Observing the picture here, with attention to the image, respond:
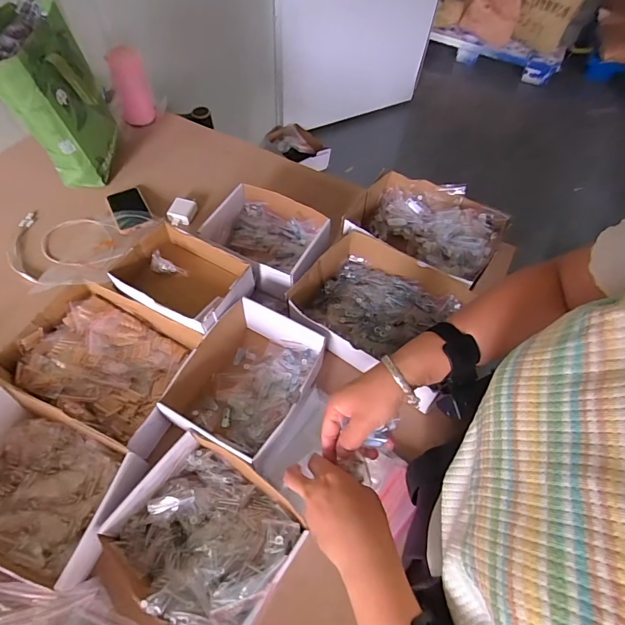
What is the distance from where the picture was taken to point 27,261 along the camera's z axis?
81.4 centimetres

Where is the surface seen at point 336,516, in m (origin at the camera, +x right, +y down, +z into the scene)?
(0.023, 0.193, 0.375)

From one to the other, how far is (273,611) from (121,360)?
448 millimetres

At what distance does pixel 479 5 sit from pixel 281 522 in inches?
109.85

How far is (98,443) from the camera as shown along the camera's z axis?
0.609 metres

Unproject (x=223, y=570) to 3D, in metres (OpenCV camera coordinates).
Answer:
(-0.109, 0.317, 0.488)

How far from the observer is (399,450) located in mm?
647

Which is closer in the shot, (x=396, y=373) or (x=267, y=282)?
(x=396, y=373)

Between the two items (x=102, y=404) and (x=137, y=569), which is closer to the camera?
(x=137, y=569)

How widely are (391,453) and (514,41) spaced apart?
103.23 inches

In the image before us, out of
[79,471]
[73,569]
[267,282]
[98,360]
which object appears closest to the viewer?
[73,569]

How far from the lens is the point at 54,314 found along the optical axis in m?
0.691

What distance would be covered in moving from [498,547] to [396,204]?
755mm

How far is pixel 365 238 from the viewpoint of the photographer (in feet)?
2.540

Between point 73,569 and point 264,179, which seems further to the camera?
point 264,179

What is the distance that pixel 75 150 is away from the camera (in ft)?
2.747

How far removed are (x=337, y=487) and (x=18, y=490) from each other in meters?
0.495

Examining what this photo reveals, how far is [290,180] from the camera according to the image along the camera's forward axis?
1.002m

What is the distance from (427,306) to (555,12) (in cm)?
238.2

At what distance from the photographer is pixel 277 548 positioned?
19.99 inches

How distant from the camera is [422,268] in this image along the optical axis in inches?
29.21

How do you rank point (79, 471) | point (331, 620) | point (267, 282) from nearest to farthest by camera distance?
point (331, 620) < point (79, 471) < point (267, 282)

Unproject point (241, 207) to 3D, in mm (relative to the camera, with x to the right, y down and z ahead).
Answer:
(-151, -225, 851)
